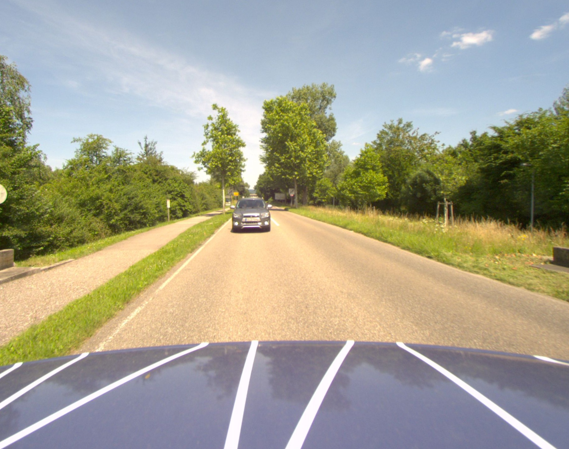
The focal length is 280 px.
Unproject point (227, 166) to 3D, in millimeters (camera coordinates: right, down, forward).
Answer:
(-5707, -5691, 26620)

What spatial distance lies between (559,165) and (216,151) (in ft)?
73.9

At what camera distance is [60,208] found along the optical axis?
10.7 m

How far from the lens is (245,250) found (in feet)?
29.8

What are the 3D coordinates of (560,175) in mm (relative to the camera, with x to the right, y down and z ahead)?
(14142, -2612, 16157)

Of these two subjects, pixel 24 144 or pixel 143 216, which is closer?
pixel 24 144

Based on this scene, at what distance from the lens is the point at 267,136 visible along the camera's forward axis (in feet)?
113

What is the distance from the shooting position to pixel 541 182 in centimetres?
1680

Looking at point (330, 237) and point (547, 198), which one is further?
point (547, 198)

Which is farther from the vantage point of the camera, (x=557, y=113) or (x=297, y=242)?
(x=557, y=113)

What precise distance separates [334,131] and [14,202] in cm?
6072

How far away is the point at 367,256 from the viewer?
28.3ft

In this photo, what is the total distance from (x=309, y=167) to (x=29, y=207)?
1257 inches

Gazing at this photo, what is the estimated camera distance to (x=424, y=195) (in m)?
33.7

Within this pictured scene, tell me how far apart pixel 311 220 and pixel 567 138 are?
14078 mm

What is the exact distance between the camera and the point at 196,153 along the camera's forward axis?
25109 millimetres

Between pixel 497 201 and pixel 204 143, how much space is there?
2450cm

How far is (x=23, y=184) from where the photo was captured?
7.45m

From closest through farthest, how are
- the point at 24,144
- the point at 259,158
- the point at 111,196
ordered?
1. the point at 24,144
2. the point at 111,196
3. the point at 259,158

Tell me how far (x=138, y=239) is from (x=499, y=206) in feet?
82.9

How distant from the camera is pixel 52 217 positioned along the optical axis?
10.2 meters

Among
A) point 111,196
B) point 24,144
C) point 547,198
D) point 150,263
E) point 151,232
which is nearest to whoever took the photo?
point 150,263

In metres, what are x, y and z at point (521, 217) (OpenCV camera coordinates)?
(17.83, -0.63, 23.66)
